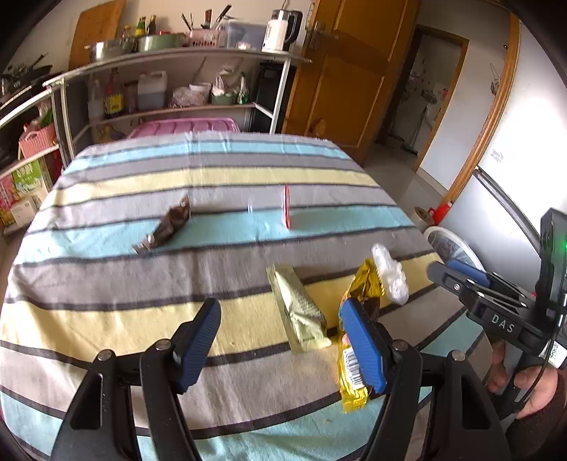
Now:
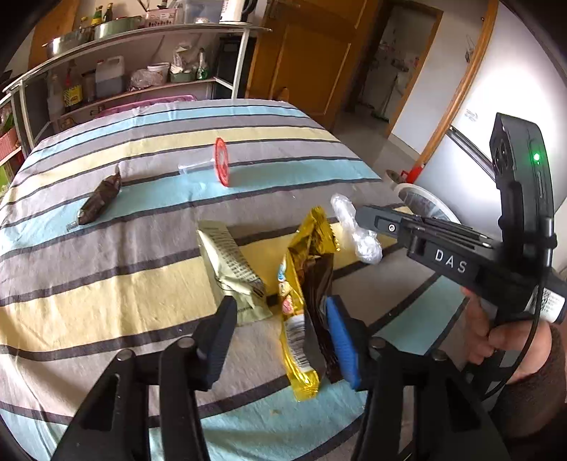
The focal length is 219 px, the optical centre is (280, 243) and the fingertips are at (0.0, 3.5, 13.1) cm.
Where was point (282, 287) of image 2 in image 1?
[341, 323]
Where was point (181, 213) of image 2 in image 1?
[251, 251]
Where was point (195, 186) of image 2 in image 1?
[261, 226]
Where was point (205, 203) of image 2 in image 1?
[271, 243]
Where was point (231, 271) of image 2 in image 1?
[300, 308]
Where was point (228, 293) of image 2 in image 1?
[296, 325]
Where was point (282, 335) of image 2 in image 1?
[339, 360]
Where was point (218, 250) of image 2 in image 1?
[291, 290]
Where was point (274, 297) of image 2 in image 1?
[333, 330]
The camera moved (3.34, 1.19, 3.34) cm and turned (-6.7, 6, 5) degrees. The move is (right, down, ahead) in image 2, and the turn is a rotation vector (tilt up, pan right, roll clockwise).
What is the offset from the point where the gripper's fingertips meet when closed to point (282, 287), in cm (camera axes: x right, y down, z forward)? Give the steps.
Same point in image 1: (341, 323)
Lens distortion: too large to triangulate
Estimated depth: about 12.5 cm
Right of the camera = (x - centre x) * depth / focal length = (282 - 280) * 12.5 / 219 = 0.1 cm
Down from the camera = (y - centre y) * depth / focal length = (287 - 243) * 12.5 / 219 = 2.5 cm
From the fingertips = (right, down, depth) - fingertips = (0.1, 2.5, 12.5) - (0.0, 3.5, 13.1) = (0.1, -1.0, -0.6) cm
Between the fingers? maybe
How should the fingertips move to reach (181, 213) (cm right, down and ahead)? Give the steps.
Same point in image 1: (251, 251)
Lens distortion: too large to triangulate
Estimated depth: about 17.0 cm
Right of the camera: about -8.3 cm
Down from the camera: about -2.6 cm
From the fingertips = (right, down, depth) - fingertips = (-8.3, -2.6, 17.0) - (0.0, 3.5, 13.1) = (-8.3, -6.1, 3.9) cm
Between the fingers? no
